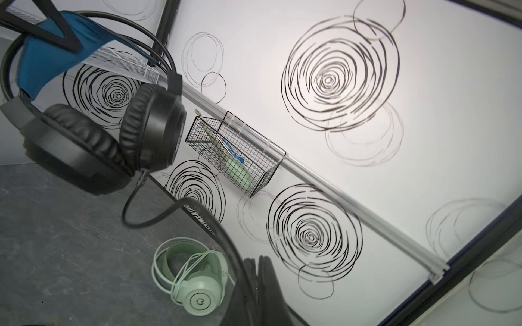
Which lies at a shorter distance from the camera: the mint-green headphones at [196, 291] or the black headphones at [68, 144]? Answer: The black headphones, it seems.
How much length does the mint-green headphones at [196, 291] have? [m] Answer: 0.236 meters, roughly.
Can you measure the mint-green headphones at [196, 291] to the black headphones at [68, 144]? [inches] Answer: Roughly 16.7 inches in a straight line.
